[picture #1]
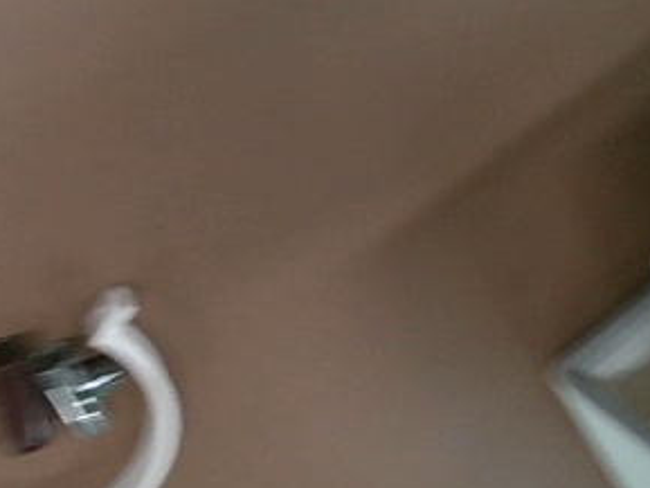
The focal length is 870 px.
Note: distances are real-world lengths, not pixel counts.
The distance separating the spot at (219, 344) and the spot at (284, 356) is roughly 45 millimeters.
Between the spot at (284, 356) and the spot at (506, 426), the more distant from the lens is the spot at (506, 426).
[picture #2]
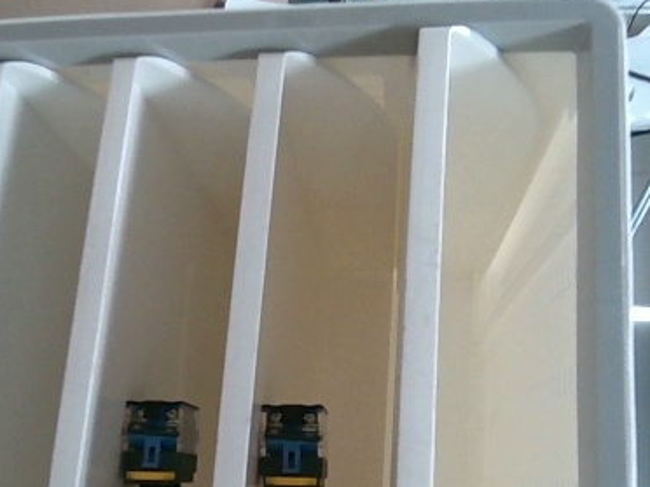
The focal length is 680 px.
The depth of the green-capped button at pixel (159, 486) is 303 millimeters.
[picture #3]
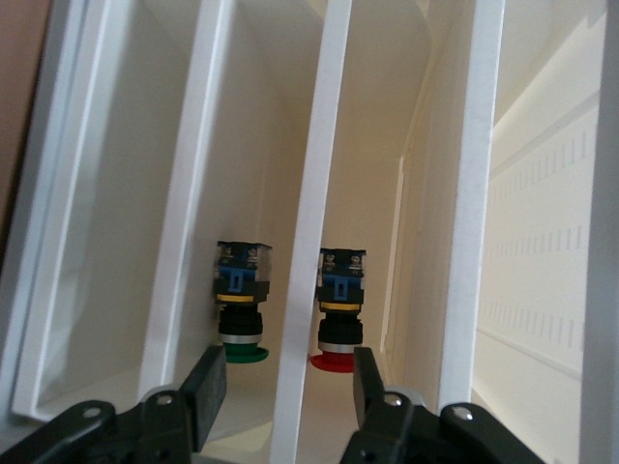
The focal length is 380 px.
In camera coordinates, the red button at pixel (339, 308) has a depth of 229 millimeters.
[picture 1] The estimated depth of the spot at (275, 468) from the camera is 578 millimeters.
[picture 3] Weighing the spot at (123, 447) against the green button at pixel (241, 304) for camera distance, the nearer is the spot at (123, 447).
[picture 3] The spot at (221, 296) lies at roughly 234 millimeters from the camera.
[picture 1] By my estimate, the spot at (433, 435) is 626 millimeters from the camera.
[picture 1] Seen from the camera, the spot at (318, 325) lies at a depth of 545 millimeters.
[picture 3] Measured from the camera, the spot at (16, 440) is 182 millimeters away.
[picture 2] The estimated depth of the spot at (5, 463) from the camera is 310 millimeters.
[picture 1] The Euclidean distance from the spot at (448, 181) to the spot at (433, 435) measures 190 millimeters.
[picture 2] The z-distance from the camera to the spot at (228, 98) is 337 millimeters.
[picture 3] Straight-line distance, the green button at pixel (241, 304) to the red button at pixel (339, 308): 61 millimeters.
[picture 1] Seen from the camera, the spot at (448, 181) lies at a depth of 542 millimeters.
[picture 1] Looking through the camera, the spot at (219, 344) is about 520 millimeters away.
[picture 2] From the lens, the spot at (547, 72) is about 308 millimeters away.
